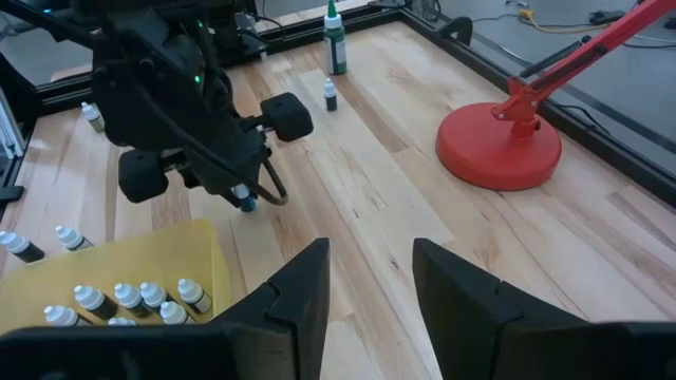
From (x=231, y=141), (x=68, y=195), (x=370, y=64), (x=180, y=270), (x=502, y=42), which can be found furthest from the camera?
(x=502, y=42)

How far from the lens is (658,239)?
341 millimetres

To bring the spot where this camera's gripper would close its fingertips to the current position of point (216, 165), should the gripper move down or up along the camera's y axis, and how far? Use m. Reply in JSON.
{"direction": "up", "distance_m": 0.040}

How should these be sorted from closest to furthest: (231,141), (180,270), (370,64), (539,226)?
(231,141) < (180,270) < (539,226) < (370,64)

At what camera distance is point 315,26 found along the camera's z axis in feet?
2.39

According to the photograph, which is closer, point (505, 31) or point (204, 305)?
point (204, 305)

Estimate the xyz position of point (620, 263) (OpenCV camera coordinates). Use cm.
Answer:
(27.1, 6.9, 32.7)

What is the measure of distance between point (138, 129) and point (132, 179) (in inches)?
3.60

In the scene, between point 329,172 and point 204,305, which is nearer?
point 204,305

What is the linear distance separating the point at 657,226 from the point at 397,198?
0.27 metres

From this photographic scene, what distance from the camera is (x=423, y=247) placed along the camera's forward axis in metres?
0.10

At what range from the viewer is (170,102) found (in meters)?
0.23

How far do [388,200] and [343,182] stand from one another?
0.06 metres

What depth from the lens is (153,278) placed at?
0.34 meters

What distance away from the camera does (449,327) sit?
7.9cm

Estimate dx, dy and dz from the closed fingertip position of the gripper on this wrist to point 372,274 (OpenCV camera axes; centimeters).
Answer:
(2.2, 6.4, 23.3)

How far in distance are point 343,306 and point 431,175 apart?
19.9 cm

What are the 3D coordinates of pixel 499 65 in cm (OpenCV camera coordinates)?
(25.8, -20.4, 55.2)

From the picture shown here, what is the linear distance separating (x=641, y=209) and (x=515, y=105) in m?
0.17

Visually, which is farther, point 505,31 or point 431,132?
point 505,31

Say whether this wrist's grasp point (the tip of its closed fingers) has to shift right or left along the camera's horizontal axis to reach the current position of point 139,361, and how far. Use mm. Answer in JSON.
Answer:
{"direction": "left", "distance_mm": 32}

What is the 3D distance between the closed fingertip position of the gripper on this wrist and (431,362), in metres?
0.22

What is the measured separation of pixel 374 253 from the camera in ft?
1.18

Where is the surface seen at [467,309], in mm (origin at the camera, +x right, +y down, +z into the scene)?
(26, 24, 70)

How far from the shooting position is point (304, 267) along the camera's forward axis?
0.273 feet

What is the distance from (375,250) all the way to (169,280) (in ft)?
0.69

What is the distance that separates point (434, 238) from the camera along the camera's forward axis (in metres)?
0.36
